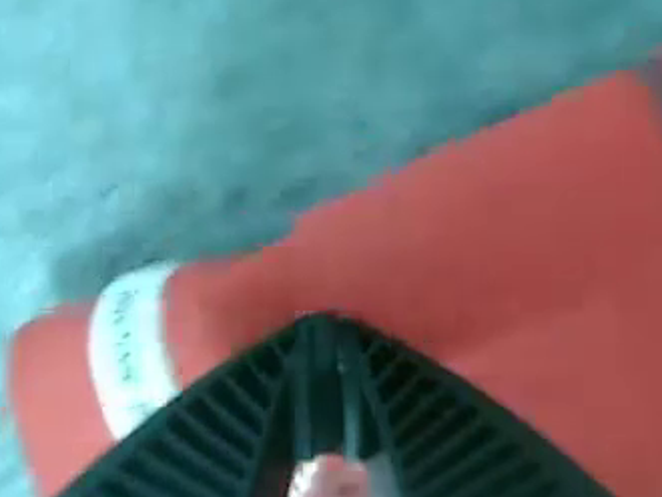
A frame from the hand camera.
1. For the log: distance between the white tag seen at <125, 343> and the spot at pixel <468, 91> in inches? Digits only.
2.4
2. For the log: distance between the spot at pixel <500, 109> and the spot at pixel <456, 163> in inches? Digits only.
0.6
3. For the log: distance between the spot at pixel <131, 301> and the spot at pixel <191, 193> in inches? Digits only.
0.8
4. For the log: distance between the spot at pixel <510, 419> and the spot at pixel <23, 395> in inches? Digits only.
2.7
5. I want to know how far the white tag seen at <125, 343> is from the camera. Give it in inches. Digits only.
5.0
